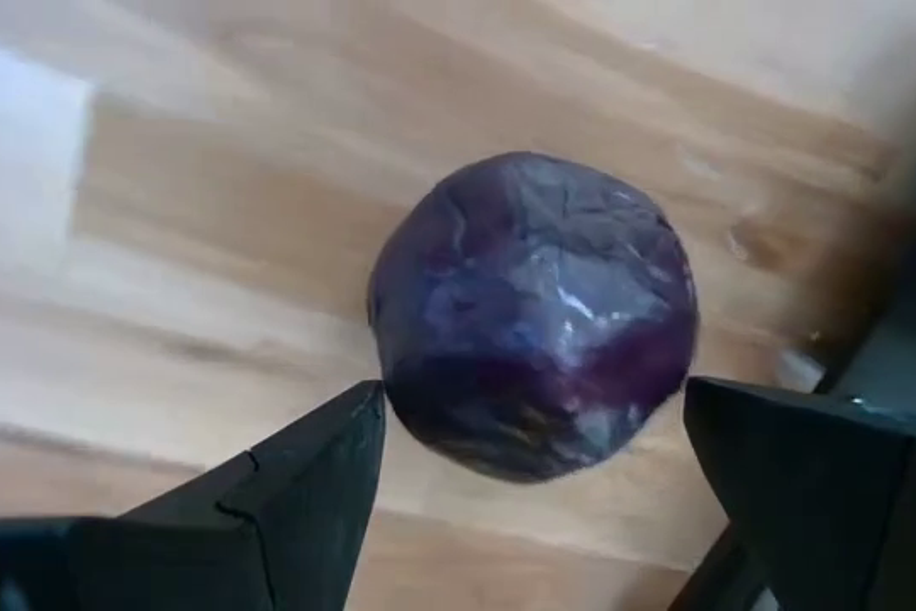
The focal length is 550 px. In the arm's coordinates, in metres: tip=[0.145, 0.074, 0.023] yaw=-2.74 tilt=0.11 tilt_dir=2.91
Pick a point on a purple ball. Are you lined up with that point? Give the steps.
Purple ball: pixel (528, 314)
Where the gripper would land: (537, 400)
Error right in the image ≈ -0.005 m
Error up in the image ≈ 0.024 m
Image right, in the arm's axes = (cos(yaw), sin(yaw)) = (cos(-2.74), sin(-2.74)) = (-0.920, -0.391)
Image up, in the arm's axes = (-sin(yaw), cos(yaw)) = (0.391, -0.920)
Move = error right × image right + error up × image up = -0.005 × (-0.920, -0.391) + 0.024 × (0.391, -0.920) = (0.014, -0.020) m
Goal = tip + move = (0.145, 0.074) + (0.014, -0.020) = (0.159, 0.054) m
Length of the move = √(0.014² + (-0.020)²) = 0.024 m
Lined up (within 0.02 m)? 0.024 ≥ 0.02, so no
